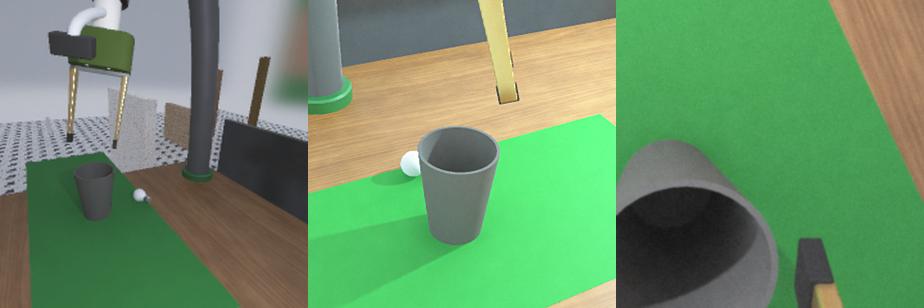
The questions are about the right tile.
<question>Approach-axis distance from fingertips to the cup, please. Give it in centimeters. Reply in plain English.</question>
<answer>About 13.4 cm.</answer>
